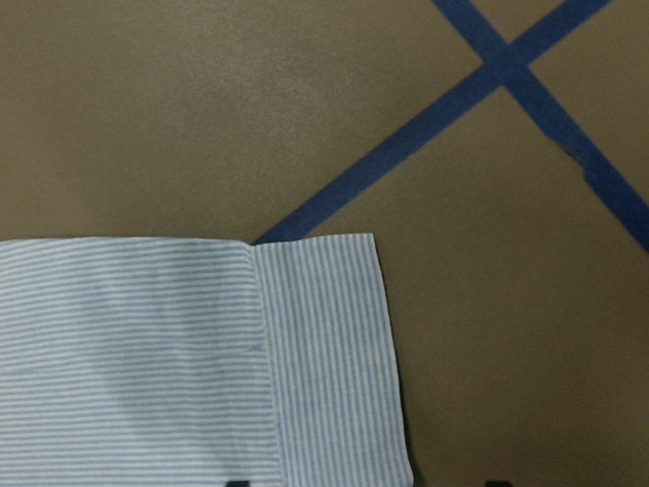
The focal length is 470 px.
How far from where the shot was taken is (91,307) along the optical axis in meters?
0.185

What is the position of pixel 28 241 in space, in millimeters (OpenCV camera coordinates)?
(-123, 0, 194)

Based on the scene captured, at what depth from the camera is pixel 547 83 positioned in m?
0.162

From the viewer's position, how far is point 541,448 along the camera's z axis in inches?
6.08

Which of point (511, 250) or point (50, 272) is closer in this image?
point (511, 250)

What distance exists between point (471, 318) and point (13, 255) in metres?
0.184

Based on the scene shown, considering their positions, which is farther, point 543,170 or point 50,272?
point 50,272

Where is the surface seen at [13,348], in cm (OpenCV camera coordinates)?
(-12.8, 4.4, 19.2)

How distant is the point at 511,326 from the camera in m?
0.159

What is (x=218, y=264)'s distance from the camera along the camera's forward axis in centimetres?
17.4

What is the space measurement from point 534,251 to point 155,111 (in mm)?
153

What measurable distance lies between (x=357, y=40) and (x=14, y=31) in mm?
152

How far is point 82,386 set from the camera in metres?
0.184

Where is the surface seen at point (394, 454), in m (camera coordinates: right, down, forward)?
(0.023, 0.072, 0.158)

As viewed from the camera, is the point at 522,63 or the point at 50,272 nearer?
the point at 522,63

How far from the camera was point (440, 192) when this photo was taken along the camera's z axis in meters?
0.166

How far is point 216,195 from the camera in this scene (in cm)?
18.2

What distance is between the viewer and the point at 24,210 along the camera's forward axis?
0.198 meters

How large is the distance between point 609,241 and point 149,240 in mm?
164

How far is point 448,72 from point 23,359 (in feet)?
0.658

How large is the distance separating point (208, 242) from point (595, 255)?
0.135 m
